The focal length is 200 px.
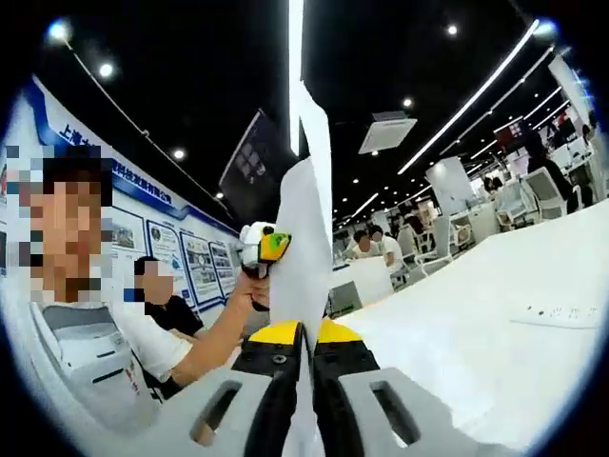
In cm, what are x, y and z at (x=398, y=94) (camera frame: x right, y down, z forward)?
(151.3, -221.1, 242.2)

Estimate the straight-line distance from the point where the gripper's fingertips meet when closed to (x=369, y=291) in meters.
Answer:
2.052

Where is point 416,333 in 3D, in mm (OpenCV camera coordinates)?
(211, 194, 300)

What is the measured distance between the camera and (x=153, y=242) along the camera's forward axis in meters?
1.825

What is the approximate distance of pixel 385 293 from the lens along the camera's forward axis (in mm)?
1964

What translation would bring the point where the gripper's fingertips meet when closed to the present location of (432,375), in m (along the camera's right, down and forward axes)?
(0.154, 0.132, 0.040)

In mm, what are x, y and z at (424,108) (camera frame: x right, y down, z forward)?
(2284, -2344, 2760)

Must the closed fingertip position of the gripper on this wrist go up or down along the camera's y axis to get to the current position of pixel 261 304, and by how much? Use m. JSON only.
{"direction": "down", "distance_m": 0.071}

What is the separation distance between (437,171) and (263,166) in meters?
5.916

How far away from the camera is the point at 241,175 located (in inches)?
38.07

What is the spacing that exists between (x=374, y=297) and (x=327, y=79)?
8.866 feet

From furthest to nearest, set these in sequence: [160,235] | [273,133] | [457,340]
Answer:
1. [160,235]
2. [273,133]
3. [457,340]

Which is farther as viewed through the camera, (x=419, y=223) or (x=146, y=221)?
(x=419, y=223)

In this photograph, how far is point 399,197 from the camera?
527.3cm

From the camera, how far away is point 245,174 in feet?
3.098

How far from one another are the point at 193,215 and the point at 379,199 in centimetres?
470.7

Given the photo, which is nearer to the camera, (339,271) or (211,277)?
(339,271)

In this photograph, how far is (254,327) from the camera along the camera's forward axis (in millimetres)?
1678

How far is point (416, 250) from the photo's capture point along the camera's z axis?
7.995ft

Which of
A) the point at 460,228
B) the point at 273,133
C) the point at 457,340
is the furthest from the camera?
the point at 460,228

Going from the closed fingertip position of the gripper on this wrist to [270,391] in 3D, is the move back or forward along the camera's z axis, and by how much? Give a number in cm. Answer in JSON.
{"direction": "back", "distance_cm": 6.7}

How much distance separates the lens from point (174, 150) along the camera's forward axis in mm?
2368

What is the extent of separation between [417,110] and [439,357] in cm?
410.4

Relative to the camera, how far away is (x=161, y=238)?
2.008m

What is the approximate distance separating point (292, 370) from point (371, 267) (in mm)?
2154

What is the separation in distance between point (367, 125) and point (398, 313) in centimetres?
305.6

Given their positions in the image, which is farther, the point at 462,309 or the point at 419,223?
the point at 419,223
